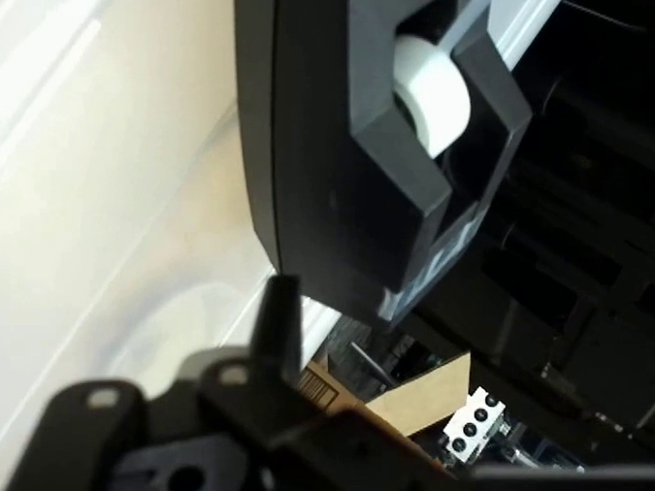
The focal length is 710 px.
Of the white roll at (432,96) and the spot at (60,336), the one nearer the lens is the white roll at (432,96).
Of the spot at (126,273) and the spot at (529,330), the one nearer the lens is the spot at (126,273).
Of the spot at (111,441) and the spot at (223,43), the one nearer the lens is the spot at (111,441).
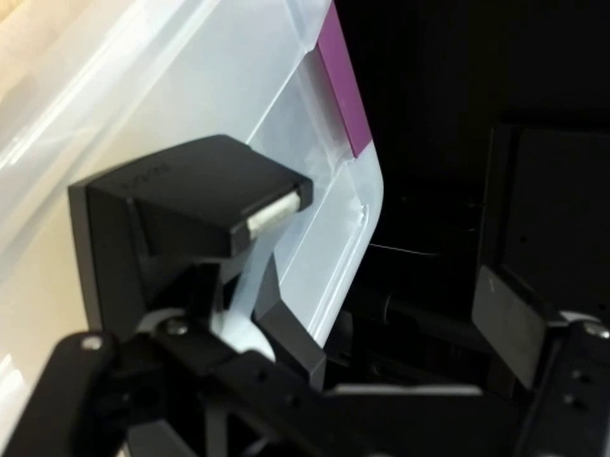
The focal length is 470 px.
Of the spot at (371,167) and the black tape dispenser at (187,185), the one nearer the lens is the black tape dispenser at (187,185).
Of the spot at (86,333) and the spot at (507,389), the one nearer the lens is the spot at (86,333).
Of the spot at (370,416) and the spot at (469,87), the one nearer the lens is the spot at (370,416).
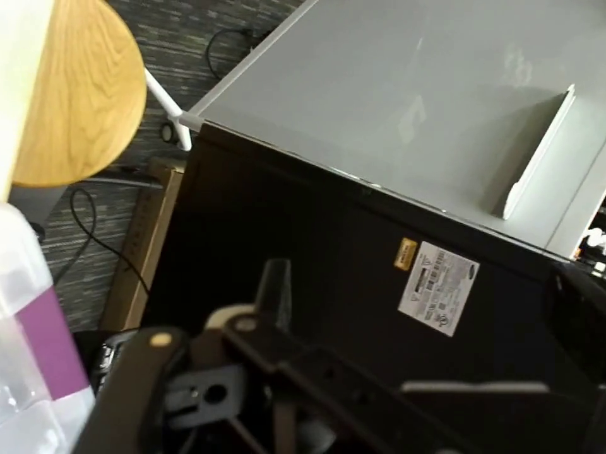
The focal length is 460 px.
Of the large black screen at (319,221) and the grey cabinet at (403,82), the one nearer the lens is the large black screen.
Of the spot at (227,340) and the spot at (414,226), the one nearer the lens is the spot at (227,340).
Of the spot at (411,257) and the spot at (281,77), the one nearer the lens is the spot at (411,257).
